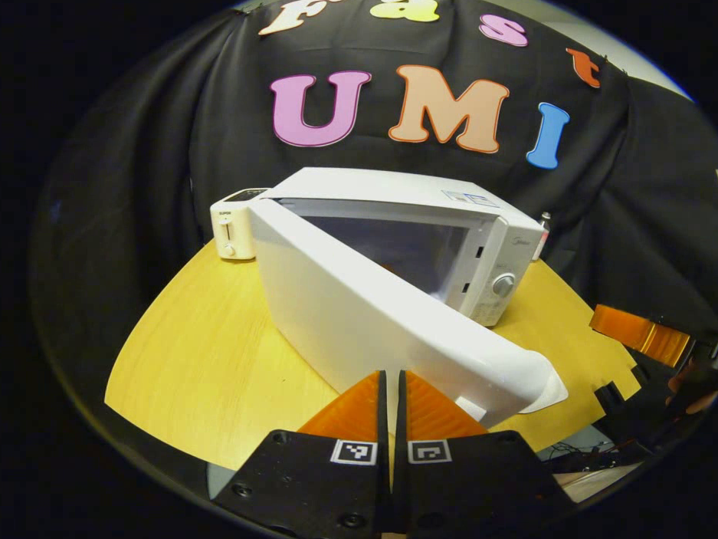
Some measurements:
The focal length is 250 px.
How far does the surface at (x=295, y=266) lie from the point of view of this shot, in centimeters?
20.5 centimeters.

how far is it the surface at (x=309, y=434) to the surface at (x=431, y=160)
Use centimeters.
75.5 centimeters.

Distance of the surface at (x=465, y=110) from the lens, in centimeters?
52.5 centimeters.

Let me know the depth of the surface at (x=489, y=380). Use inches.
3.7 inches.

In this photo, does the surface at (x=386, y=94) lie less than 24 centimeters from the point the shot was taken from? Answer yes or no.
No.

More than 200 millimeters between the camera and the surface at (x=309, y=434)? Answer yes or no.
No.

